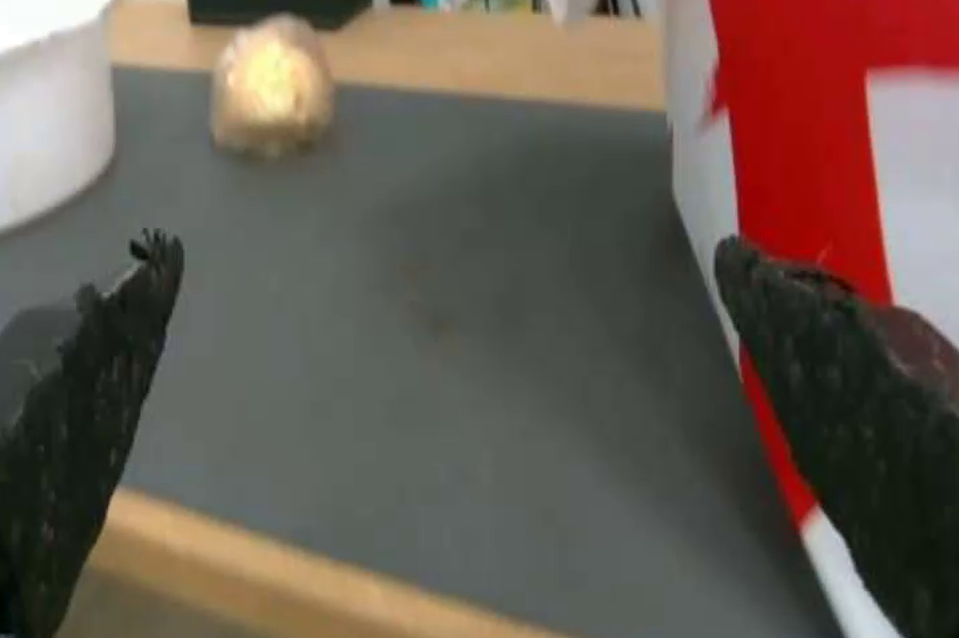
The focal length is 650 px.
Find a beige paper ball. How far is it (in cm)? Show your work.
Location: (274, 84)
Opposite edges: (213, 86), (333, 86)
Span in pixels = 333 - 213 = 120 px
Actual span: about 8.8 cm
Distance = focal length * actual span / span in pixels = 650 * 8.8 / 120 = 47.7 cm
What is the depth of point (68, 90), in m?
0.408
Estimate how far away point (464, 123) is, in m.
0.533
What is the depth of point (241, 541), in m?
0.252
